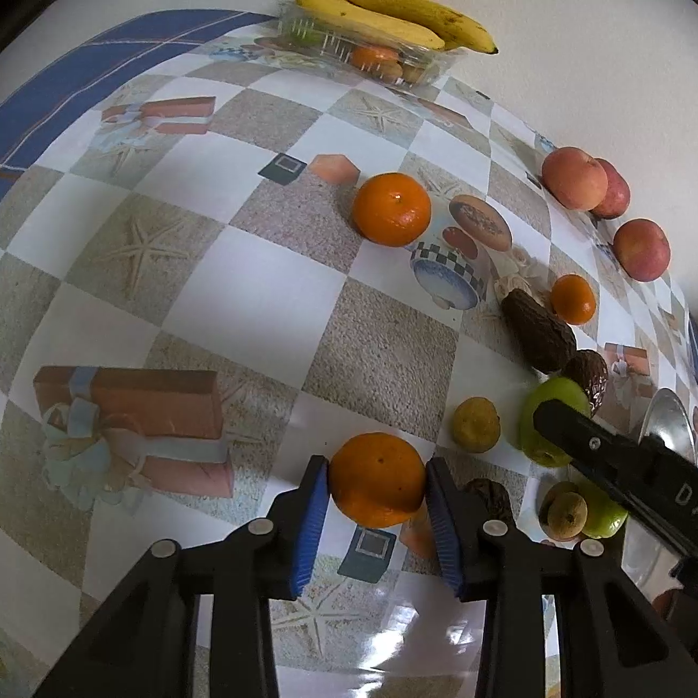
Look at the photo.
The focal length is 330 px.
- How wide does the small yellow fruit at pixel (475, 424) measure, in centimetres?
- 2.4 centimetres
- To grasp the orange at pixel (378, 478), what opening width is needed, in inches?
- 1.3 inches
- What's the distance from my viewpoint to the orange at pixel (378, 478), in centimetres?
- 10.5 centimetres
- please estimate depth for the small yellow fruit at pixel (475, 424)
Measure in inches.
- 5.4 inches
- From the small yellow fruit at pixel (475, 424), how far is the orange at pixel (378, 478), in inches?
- 2.1 inches
